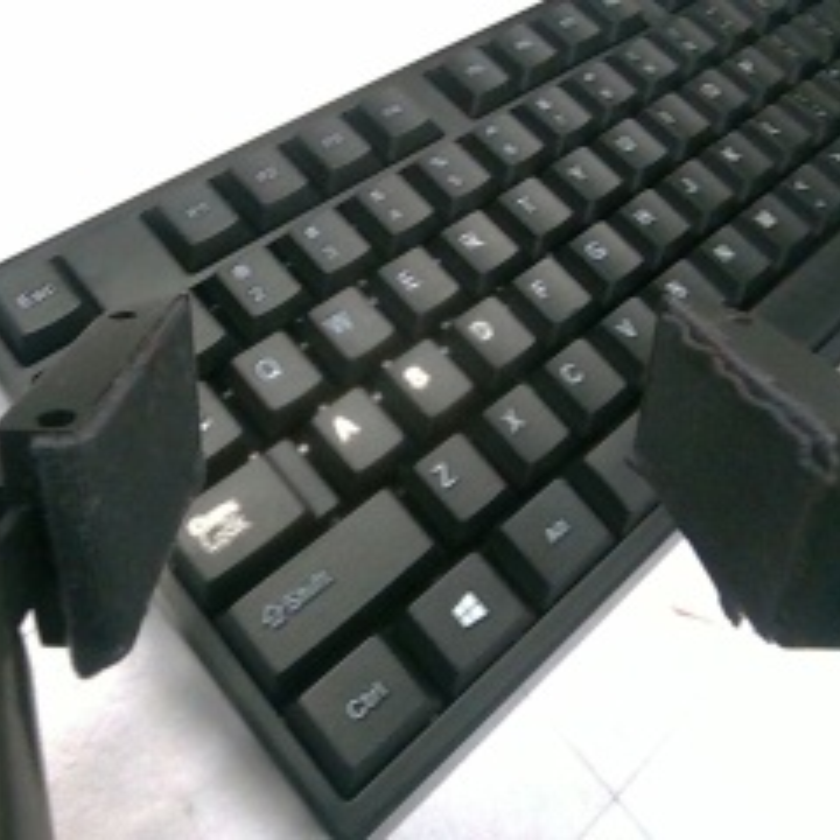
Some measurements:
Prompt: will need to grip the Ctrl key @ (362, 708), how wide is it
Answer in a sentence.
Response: To grasp the Ctrl key @ (362, 708), the gripper must open about 1.9 cm.

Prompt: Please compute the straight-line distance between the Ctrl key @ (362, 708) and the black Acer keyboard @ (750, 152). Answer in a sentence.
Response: A string stretched from the Ctrl key @ (362, 708) to the black Acer keyboard @ (750, 152) would measure 17.1 cm.

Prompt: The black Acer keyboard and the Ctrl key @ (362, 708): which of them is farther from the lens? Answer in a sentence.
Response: Of the black Acer keyboard and the Ctrl key @ (362, 708), the one sitting further away is the black Acer keyboard.

